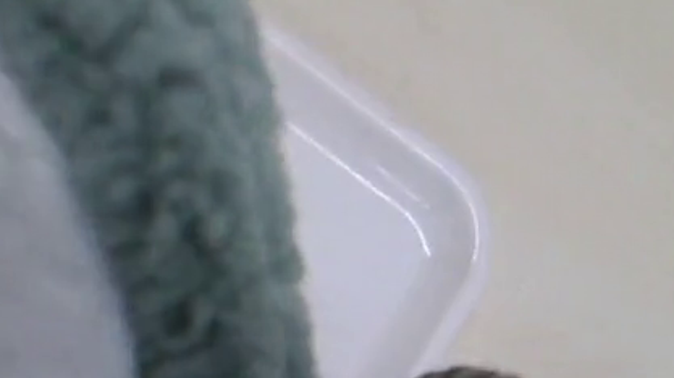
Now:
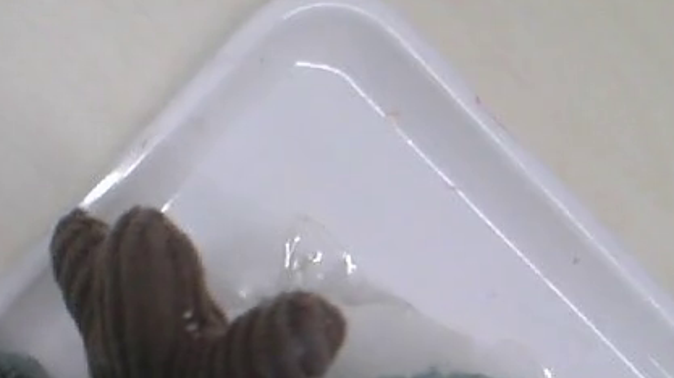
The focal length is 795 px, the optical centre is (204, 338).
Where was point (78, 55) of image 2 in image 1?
out of view
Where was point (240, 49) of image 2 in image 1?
out of view
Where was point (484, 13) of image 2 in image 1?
out of view
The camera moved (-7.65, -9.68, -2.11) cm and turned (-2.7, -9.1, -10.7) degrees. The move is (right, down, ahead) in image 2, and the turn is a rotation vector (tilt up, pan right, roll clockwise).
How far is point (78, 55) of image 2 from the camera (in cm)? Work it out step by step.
In image 1: out of view, so can't triangulate
Depth ≈ 22.5 cm
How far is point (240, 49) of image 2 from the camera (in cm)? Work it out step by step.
In image 1: out of view, so can't triangulate
Depth ≈ 22.6 cm
